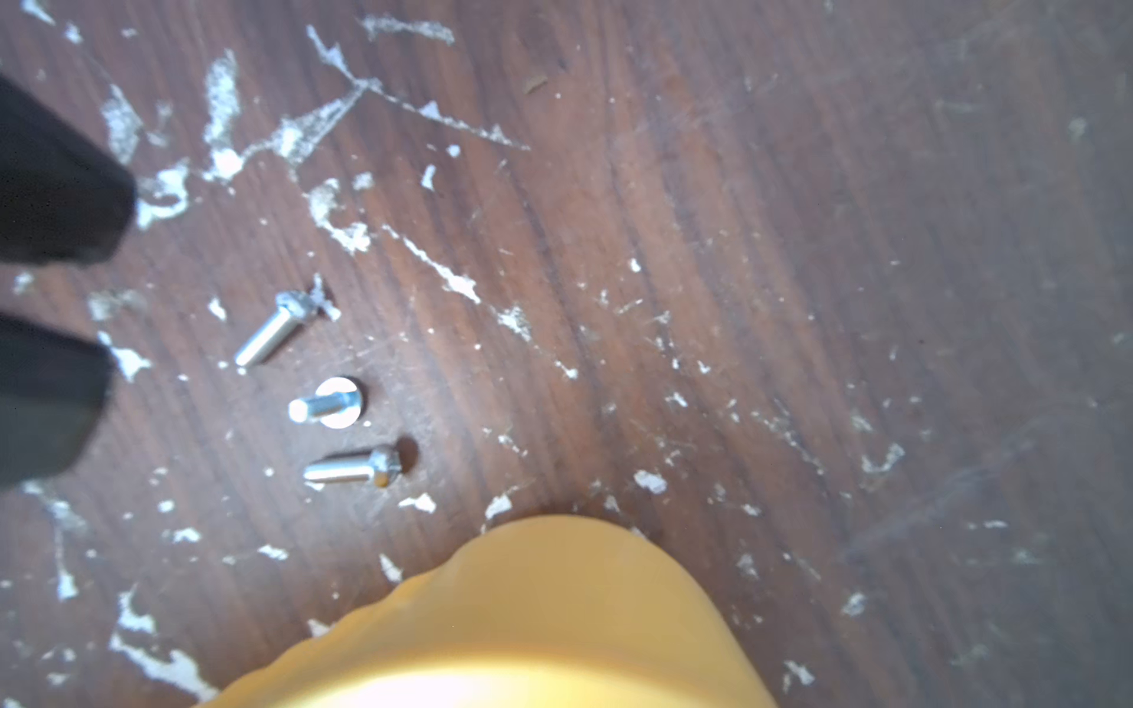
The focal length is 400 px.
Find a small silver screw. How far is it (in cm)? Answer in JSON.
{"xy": [332, 406], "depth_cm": 10.3}
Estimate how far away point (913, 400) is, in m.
0.10
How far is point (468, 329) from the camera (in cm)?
10.2
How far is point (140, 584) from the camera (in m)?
0.11
